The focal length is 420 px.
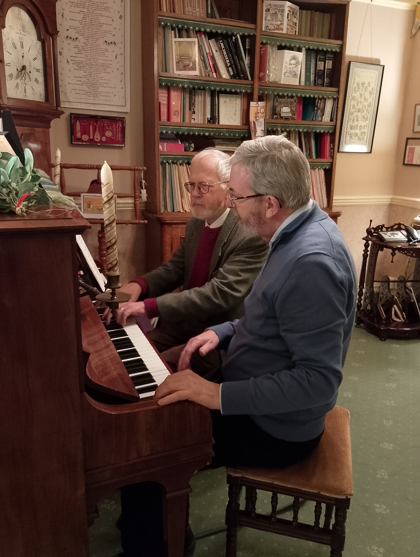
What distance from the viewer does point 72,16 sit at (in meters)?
2.59

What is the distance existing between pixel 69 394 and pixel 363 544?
49.8 inches

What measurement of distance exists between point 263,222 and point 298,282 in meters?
0.27

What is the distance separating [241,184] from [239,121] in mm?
1976

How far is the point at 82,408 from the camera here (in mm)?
796

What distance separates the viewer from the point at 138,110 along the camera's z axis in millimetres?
2912

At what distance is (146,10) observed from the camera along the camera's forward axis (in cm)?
267

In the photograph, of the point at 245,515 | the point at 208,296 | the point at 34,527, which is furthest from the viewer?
the point at 208,296

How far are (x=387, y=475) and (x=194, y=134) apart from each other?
2.30m

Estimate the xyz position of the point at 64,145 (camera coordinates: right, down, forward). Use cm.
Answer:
(-95, -87, 275)

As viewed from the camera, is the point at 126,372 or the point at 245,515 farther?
the point at 245,515

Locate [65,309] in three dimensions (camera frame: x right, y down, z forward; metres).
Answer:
(-0.25, 0.05, 0.73)

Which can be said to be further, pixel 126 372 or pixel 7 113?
pixel 7 113

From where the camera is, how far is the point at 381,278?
3.59 metres

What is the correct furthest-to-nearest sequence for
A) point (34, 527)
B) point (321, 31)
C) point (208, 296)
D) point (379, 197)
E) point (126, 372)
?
point (379, 197), point (321, 31), point (208, 296), point (126, 372), point (34, 527)

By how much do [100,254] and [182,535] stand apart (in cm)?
162

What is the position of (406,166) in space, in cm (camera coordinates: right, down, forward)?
(177, -101, 378)

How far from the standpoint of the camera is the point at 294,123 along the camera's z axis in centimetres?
305

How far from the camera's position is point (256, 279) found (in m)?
1.22

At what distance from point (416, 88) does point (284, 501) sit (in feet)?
11.6

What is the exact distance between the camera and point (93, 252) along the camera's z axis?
3008 mm

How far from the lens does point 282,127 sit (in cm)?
305

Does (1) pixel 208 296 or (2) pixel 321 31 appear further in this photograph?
(2) pixel 321 31
